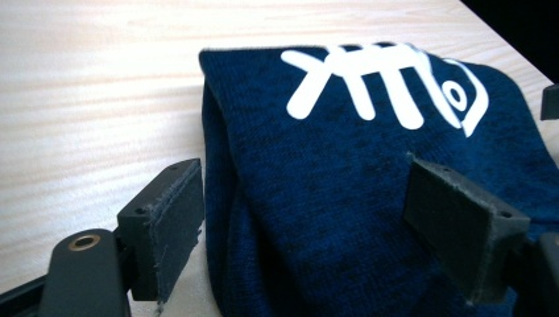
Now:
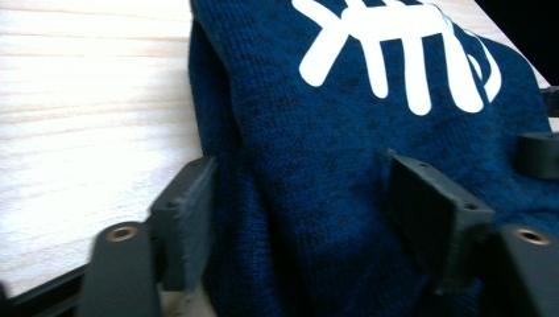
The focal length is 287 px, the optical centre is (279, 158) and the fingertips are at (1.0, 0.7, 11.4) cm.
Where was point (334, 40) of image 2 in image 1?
[318, 79]
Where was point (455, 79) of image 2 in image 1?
[438, 101]
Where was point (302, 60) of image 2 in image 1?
[290, 98]
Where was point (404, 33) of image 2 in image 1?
[382, 67]
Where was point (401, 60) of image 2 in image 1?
[383, 87]
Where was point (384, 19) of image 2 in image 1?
[362, 59]
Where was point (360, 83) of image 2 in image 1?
[346, 110]
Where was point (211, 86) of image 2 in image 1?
[217, 130]
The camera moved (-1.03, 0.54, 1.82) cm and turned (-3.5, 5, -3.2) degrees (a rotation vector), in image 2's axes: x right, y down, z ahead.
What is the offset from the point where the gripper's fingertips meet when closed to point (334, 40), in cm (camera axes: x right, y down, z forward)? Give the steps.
Match in image 1: (318, 79)
Lens distortion: small
With the camera's turn undone = (318, 79) rotated by (3.5, -5, 3.2) degrees = (298, 62)
Shift in x = 298 - 334 = -36 px
Pixels from centre = 298 - 279 = 19 px
Depth = (focal length * move right - pixels from centre * move ahead) / shift = (287 * (-1.03) - 19 * 1.82) / (-36) = (-295.61 - 34.58) / (-36) = -330.19 / (-36) = 9.2 cm
Right of the camera = (x - centre x) * depth / focal length = (334 - 279) * 9.2 / 287 = 1.8 cm
Down from the camera = (y - centre y) * depth / focal length = (40 - 158) * 9.2 / 287 = -3.8 cm
Offset = (right, down, depth) - fingertips = (1.8, -3.8, 9.2) - (1.0, 0.7, 11.4) = (0.8, -4.5, -2.2) cm
Between the fingers? no
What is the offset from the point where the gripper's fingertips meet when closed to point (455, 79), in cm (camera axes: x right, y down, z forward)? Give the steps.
Match in image 1: (438, 101)
Lens distortion: small
With the camera's turn undone = (438, 101) rotated by (3.5, -5, 3.2) degrees = (412, 93)
Shift in x = 412 - 455 = -43 px
Pixels from centre = 412 - 279 = 133 px
Depth = (focal length * move right - pixels from centre * move ahead) / shift = (287 * (-1.03) - 133 * 1.82) / (-43) = (-295.61 - 242.06) / (-43) = -537.67 / (-43) = 12.5 cm
Right of the camera = (x - centre x) * depth / focal length = (455 - 279) * 12.5 / 287 = 7.7 cm
Down from the camera = (y - centre y) * depth / focal length = (79 - 158) * 12.5 / 287 = -3.4 cm
Offset = (right, down, depth) - fingertips = (7.7, -3.4, 12.5) - (1.0, 0.7, 11.4) = (6.7, -4.1, 1.1) cm
Between the fingers? no
